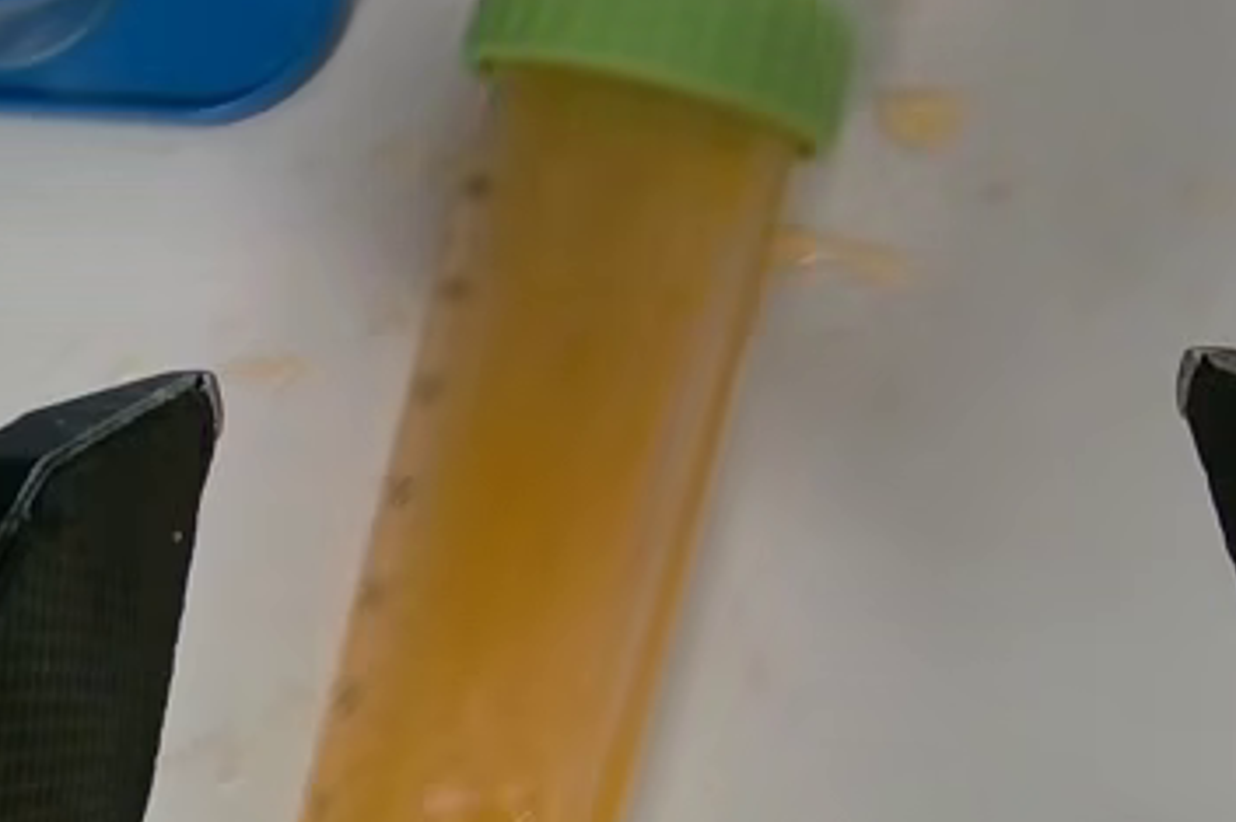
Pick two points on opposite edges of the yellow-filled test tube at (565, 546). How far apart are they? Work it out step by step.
Actual size ≈ 3.2 cm
Edges: (382, 506), (687, 573)
Size in the image = √((687 − 382)² + (573 − 506)²) = 312 px
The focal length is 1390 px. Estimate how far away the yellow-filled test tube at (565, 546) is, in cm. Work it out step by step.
Depth = focal length × actual size / size in the image = 1390 × 3.2 / 312 = 14.3 cm
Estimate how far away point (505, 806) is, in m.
0.130
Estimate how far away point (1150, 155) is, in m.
0.145
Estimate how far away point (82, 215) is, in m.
0.154
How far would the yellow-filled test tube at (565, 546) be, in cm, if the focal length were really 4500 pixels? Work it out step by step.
Depth = focal length × actual size / size in the image = 4500 × 3.2 / 312 = 46.2 cm
